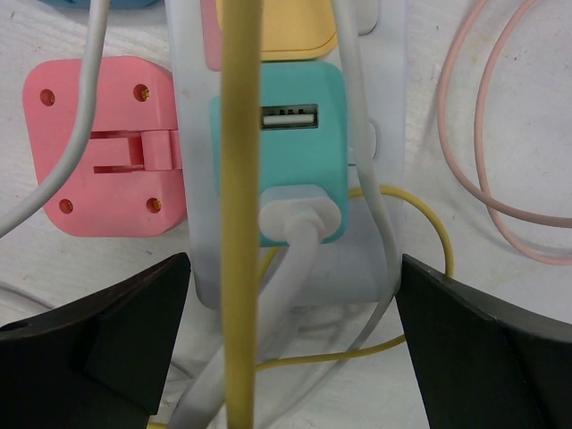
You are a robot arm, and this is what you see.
Moving a pointer rightward across the image, is the pink plug seen at (123, 191) reached after the teal plug seen at (305, 109)?

no

Sweeping left in the camera image, does the gripper travel toward or away from the pink plug seen at (123, 191)?

toward

